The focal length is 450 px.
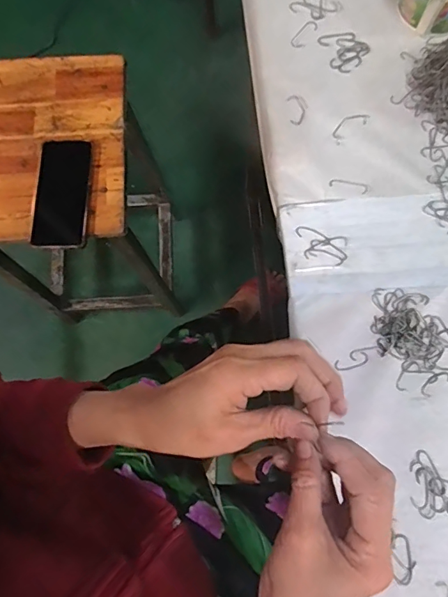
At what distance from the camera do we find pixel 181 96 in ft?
4.747

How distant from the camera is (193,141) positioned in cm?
140.0

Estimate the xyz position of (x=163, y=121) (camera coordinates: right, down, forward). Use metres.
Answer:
(-0.193, -0.568, 1.463)

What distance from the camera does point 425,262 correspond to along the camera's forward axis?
1.523 feet

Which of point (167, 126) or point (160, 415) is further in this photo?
point (167, 126)

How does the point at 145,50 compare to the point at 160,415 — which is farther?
the point at 145,50

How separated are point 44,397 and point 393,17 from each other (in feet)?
1.859

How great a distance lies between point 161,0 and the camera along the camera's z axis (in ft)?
5.011

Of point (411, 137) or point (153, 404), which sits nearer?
point (153, 404)

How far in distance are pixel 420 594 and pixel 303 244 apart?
13.43 inches

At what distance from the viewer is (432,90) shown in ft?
1.581

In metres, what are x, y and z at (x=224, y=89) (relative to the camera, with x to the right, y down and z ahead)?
(0.003, -0.631, 1.365)

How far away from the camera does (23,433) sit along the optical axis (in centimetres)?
31.1

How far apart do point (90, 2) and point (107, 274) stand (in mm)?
1020

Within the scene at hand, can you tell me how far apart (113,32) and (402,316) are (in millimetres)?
1557

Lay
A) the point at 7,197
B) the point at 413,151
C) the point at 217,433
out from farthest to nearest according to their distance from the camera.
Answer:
the point at 7,197 > the point at 413,151 > the point at 217,433

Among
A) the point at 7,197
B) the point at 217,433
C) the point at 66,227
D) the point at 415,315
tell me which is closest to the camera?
the point at 217,433

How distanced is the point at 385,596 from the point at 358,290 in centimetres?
28.0

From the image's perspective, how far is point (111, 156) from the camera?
68.0 centimetres

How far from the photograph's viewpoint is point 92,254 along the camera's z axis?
4.339ft

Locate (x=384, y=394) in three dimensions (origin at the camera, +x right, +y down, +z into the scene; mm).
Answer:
(157, 93, 435)

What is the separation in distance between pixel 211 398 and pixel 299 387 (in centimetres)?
5.1

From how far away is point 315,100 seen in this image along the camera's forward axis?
51.3 cm
